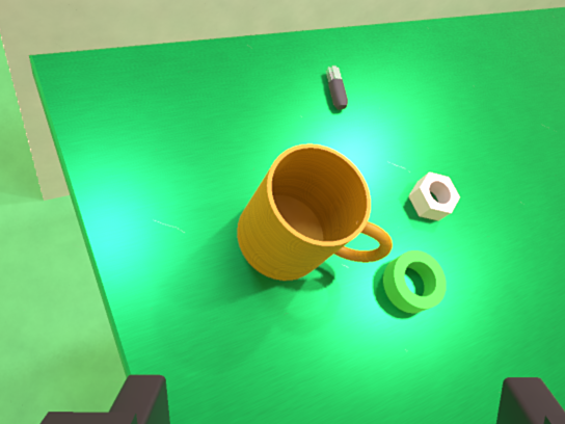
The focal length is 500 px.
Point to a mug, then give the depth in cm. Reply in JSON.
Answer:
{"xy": [313, 209], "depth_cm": 43.2}

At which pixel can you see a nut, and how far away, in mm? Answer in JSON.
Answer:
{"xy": [440, 192], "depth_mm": 485}

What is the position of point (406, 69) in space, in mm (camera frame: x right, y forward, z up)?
(138, 550, 158)

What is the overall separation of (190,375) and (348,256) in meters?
0.153

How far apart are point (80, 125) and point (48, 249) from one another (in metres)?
0.808

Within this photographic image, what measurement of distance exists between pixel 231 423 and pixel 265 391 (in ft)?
0.109

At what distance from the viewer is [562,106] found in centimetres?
61.5

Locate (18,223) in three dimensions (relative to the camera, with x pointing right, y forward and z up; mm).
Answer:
(-580, 1116, -27)

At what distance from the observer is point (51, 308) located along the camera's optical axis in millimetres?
1070

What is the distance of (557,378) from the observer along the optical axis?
1.487 feet

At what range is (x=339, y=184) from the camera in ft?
1.267

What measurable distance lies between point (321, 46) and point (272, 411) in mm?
360

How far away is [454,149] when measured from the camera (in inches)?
20.70

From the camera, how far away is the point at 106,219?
38.0cm

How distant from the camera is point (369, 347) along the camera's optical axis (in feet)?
1.333

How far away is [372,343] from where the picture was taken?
409mm

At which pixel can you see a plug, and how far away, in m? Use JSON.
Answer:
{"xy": [337, 88], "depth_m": 0.489}

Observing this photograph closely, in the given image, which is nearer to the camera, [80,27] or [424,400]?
[424,400]
